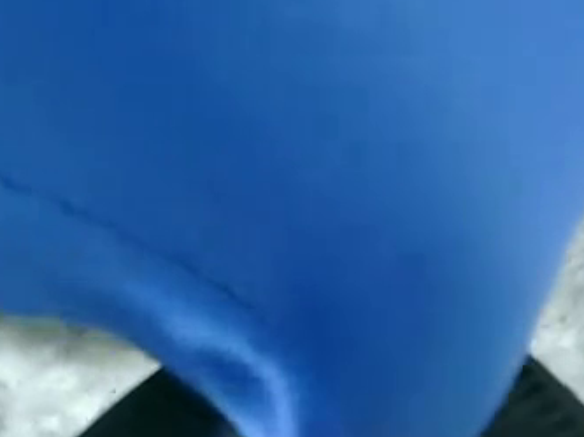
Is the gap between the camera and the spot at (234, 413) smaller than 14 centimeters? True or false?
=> True.
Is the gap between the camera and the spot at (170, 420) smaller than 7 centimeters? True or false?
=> False.
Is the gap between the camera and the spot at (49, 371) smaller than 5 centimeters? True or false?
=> False.
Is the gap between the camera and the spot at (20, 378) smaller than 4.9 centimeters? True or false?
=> False.
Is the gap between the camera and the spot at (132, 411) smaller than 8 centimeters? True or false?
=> False.
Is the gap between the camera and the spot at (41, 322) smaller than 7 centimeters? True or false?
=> False.
